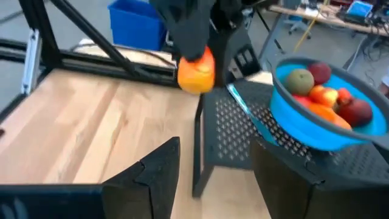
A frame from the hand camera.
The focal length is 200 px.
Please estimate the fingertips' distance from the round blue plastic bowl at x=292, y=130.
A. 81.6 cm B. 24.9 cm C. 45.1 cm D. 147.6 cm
B
